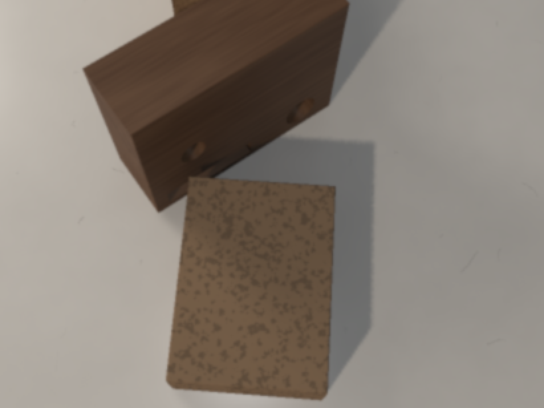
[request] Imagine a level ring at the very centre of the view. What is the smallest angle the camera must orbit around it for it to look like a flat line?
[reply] 67 degrees
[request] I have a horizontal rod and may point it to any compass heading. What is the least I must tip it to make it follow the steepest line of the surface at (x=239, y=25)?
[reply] 0 degrees
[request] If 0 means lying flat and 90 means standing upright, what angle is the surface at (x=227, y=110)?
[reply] 90 degrees
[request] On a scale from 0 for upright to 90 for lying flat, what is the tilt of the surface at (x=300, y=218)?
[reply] 90 degrees
